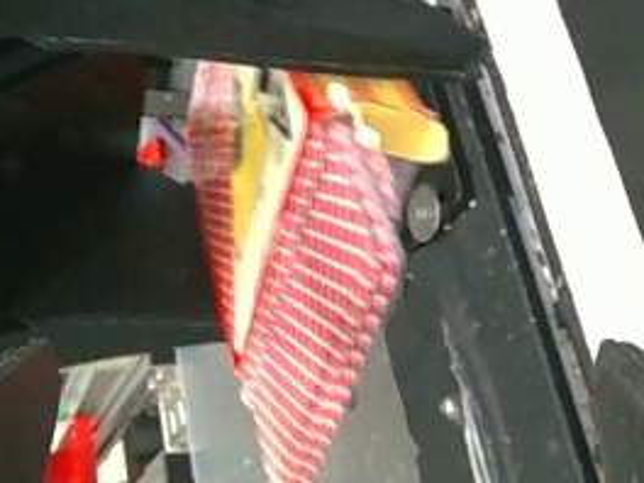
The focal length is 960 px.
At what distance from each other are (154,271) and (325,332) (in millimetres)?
70

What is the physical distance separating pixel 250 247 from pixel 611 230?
231mm

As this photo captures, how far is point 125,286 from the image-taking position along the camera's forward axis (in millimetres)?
212

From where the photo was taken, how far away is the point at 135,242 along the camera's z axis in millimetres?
224

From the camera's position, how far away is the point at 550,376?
421mm

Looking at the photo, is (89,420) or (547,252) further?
(89,420)

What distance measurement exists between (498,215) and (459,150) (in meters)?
0.046

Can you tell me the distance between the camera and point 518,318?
44.1 cm

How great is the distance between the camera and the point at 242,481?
29.69 inches

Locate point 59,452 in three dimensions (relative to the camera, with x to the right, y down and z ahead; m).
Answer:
(-0.306, 0.247, 1.132)

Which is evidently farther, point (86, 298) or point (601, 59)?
point (601, 59)

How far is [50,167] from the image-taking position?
0.220 meters

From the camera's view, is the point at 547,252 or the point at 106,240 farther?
the point at 547,252

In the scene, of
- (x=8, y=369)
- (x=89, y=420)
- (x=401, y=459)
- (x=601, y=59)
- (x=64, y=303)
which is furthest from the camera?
(x=89, y=420)

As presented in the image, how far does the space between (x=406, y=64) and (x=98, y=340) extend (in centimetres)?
8.9

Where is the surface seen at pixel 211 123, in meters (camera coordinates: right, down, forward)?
(-0.026, -0.027, 0.223)

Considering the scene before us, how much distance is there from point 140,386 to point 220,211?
77.5cm

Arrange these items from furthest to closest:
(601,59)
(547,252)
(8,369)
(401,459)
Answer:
(401,459) > (547,252) > (601,59) > (8,369)

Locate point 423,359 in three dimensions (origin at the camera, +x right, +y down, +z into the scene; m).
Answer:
(0.054, 0.063, 0.510)

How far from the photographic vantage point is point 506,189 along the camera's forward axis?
45.3 cm

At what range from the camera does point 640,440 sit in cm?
12.1

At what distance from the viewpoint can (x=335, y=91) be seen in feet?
0.529

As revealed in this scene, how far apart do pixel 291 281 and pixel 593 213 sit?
0.823ft
